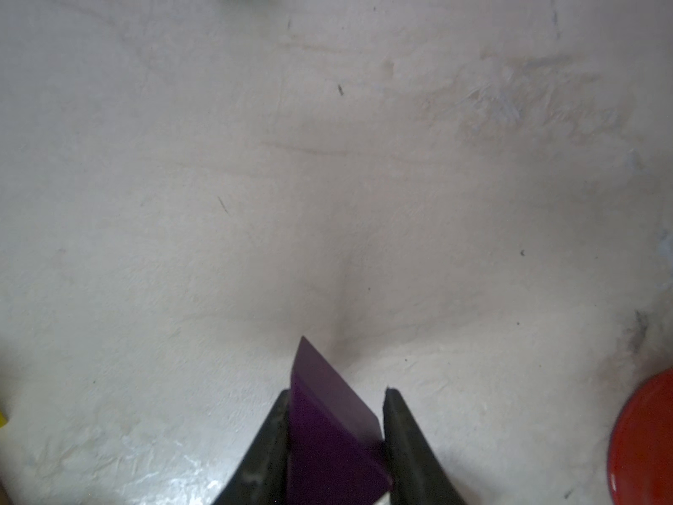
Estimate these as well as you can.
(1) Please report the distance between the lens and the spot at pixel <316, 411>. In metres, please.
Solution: 0.077m.
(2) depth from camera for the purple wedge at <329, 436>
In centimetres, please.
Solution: 7.7cm.
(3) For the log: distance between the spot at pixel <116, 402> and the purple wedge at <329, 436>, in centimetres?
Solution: 10.6cm.
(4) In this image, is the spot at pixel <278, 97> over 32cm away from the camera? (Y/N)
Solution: N.
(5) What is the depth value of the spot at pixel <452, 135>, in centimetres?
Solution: 13.2cm.
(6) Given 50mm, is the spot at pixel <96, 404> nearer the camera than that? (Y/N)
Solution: N.
